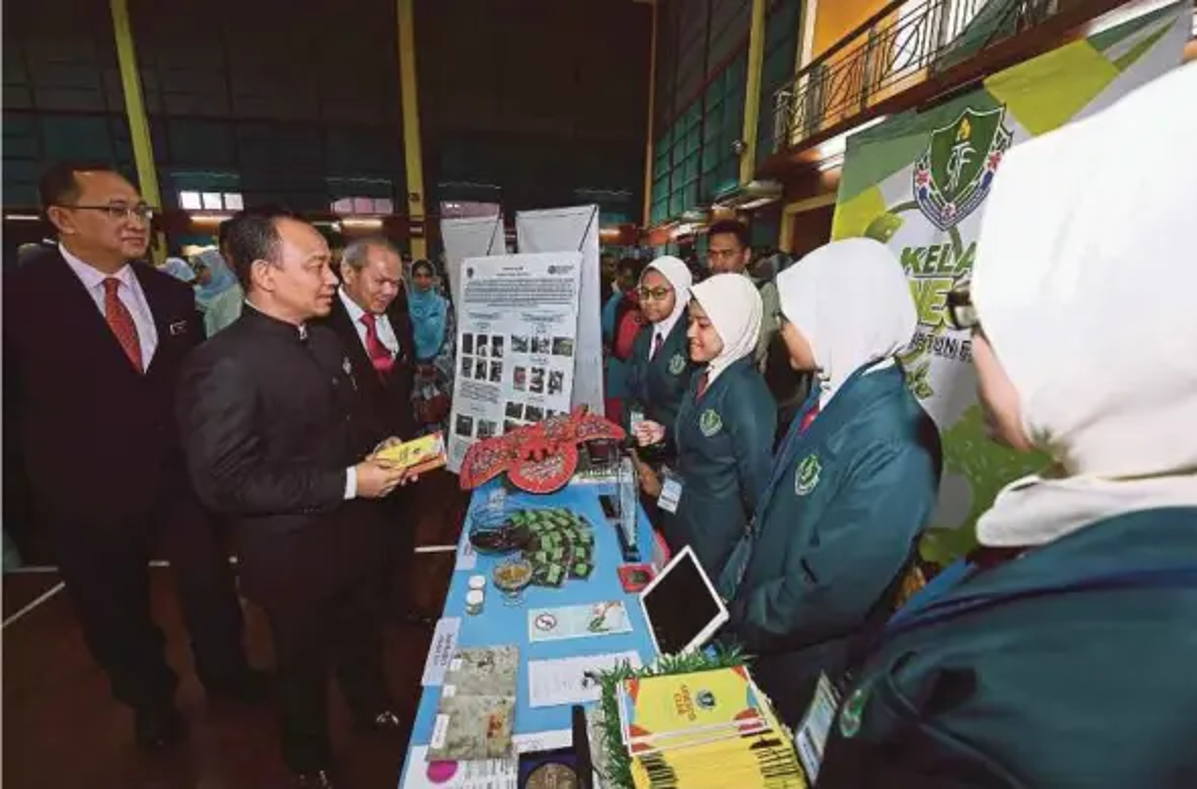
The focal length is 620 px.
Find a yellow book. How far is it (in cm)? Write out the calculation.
Position in the image: (688, 708)
Endpoints: (619, 716), (759, 700)
Span in pixels = sqrt((759 - 619)**2 + (716 - 700)**2) = 141 px
Physical span ~ 19.0 cm
Distance from the camera = focal length * physical span / span in pixels = 620 * 19.0 / 141 = 83.5 cm
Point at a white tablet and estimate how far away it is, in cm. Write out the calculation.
Position in the image: (682, 607)
Endpoints: (680, 654), (686, 546)
Span in pixels = sqrt((686 - 680)**2 + (654 - 546)**2) = 108 px
Physical span ~ 19.3 cm
Distance from the camera = focal length * physical span / span in pixels = 620 * 19.3 / 108 = 110.8 cm
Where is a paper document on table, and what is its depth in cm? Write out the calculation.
Position in the image: (459, 773)
Endpoints: (408, 771), (518, 775)
Span in pixels = sqrt((518 - 408)**2 + (775 - 771)**2) = 110 px
Physical span ~ 16.0 cm
Distance from the camera = focal length * physical span / span in pixels = 620 * 16.0 / 110 = 90.2 cm
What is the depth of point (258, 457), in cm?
115.9
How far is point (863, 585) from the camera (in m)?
0.962
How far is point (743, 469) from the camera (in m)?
1.420
